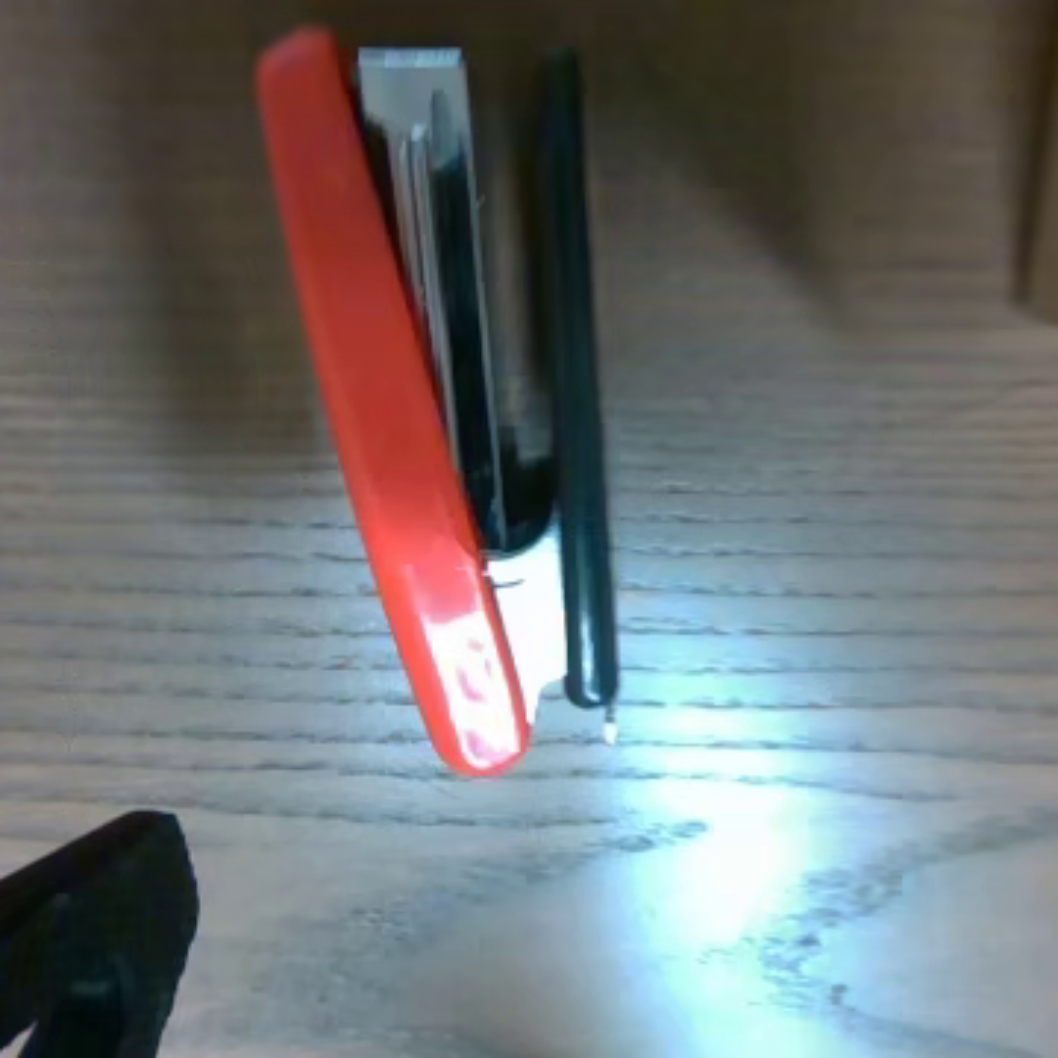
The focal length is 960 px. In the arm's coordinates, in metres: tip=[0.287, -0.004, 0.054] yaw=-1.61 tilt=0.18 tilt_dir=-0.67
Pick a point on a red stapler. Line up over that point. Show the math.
Red stapler: at (480, 524)
Spot straight below the gripper: (585, 658)
Offset right in the image ≈ -0.015 m
Offset up in the image ≈ 0.020 m
Image right, in the arm's axes = (cos(yaw), sin(yaw)) = (cos(-1.61), sin(-1.61)) = (-0.039, -0.999)
Image up, in the arm's axes = (-sin(yaw), cos(yaw)) = (0.999, -0.039)
Move = offset right × image right + offset up × image up = -0.015 × (-0.039, -0.999) + 0.020 × (0.999, -0.039) = (0.021, 0.014) m
Goal = tip + move = (0.287, -0.004) + (0.021, 0.014) = (0.308, 0.010) m
Length of the move = √(0.021² + 0.014²) = 0.025 m
Lined up to begin with (within 0.02 m)? 0.025 ≥ 0.02, so no
